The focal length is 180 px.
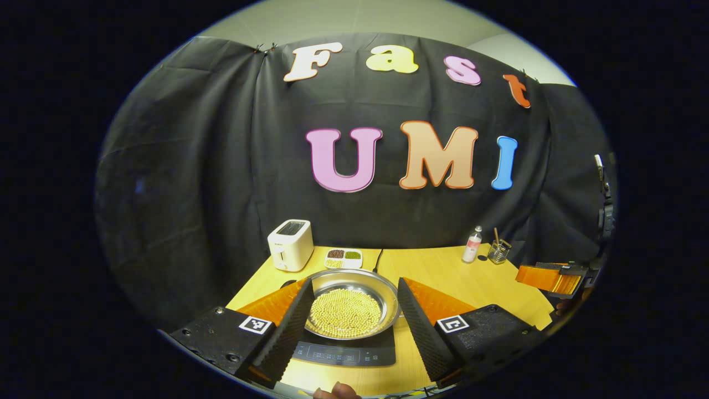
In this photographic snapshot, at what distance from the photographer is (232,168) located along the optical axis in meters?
0.658

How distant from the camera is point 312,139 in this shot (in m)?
0.665

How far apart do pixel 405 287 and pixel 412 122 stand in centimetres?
65.8

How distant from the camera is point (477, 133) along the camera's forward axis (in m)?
0.566

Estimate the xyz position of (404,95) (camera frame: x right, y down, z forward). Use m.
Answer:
(0.195, -0.492, 0.567)

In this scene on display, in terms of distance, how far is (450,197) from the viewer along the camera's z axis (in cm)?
69.0

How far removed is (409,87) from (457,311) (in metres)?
0.790

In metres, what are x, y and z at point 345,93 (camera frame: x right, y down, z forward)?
(-0.040, -0.505, 0.594)

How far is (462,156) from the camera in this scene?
611 mm

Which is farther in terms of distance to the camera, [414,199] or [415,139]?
[414,199]

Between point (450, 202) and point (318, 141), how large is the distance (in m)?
0.634

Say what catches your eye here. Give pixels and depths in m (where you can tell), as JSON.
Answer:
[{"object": "black induction cooktop", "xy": [346, 350]}, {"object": "divided dish", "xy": [343, 257], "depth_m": 0.709}, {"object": "toaster", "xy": [290, 243], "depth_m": 0.561}]

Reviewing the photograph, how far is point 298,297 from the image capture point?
0.101 metres

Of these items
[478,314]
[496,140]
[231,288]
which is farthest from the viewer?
[231,288]

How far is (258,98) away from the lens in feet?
2.016

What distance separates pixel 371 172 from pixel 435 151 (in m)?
0.275

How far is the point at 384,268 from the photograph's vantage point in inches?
25.61

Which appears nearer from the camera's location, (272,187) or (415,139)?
(415,139)
